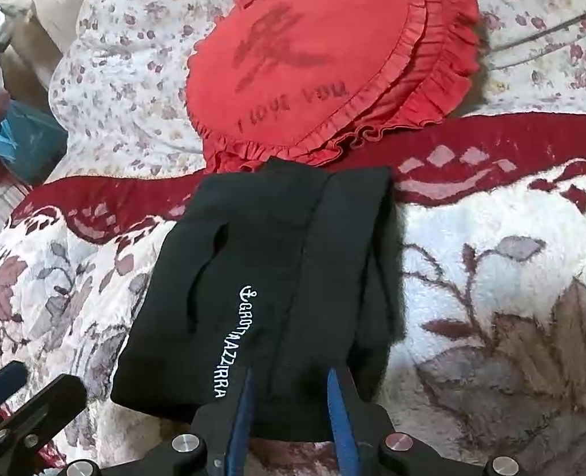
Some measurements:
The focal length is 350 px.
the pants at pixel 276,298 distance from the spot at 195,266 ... 6.3 centimeters
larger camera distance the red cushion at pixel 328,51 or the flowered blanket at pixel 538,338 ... The red cushion
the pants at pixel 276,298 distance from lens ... 19.3 centimeters
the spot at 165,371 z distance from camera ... 19.2 centimeters
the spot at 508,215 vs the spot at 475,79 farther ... The spot at 475,79
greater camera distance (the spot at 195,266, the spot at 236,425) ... The spot at 195,266
